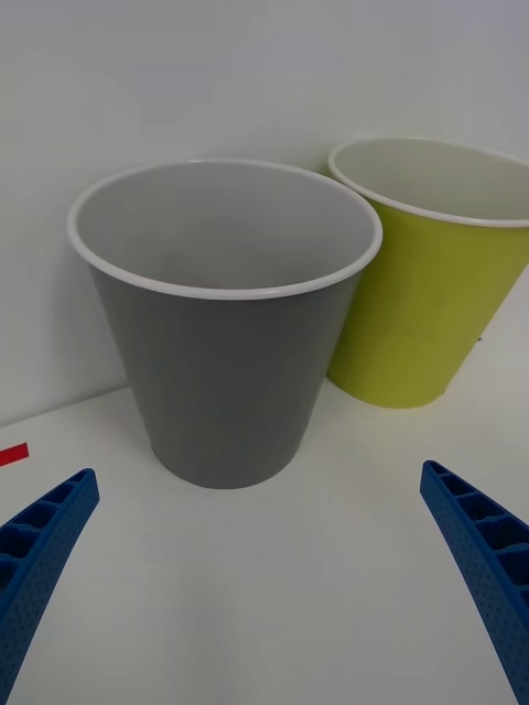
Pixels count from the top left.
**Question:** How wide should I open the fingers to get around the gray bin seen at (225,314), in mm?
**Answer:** ~184 millimeters

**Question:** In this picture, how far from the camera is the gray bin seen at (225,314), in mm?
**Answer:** ~234 millimeters

